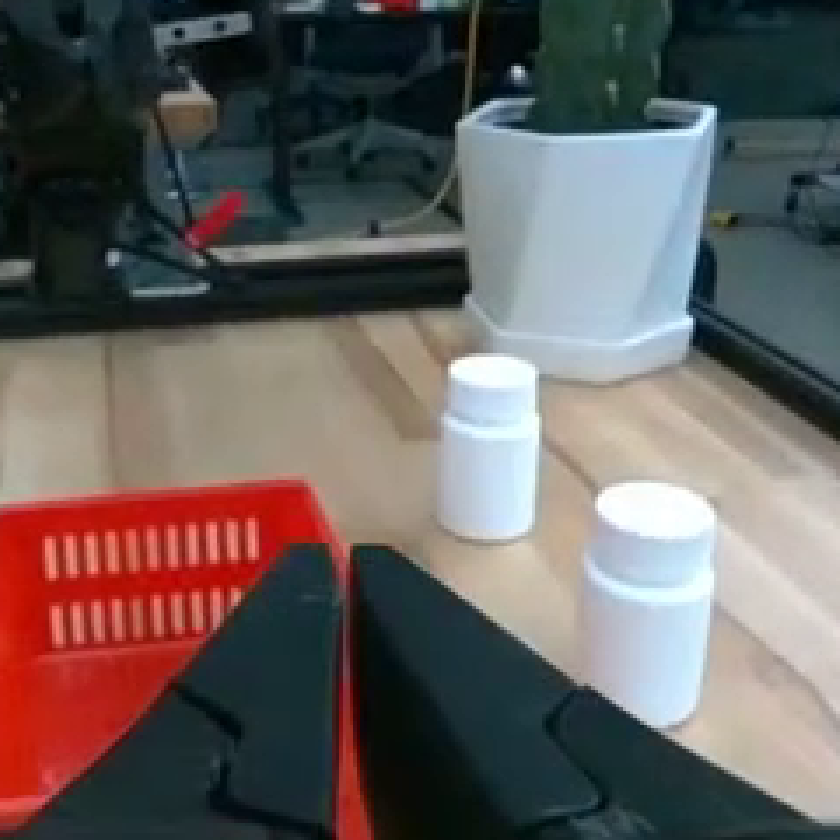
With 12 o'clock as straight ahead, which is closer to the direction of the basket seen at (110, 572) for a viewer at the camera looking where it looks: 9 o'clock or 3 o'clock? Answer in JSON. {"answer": "9 o'clock"}
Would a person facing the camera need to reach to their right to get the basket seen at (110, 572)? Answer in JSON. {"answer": "yes"}
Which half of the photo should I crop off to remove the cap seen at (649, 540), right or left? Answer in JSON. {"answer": "right"}
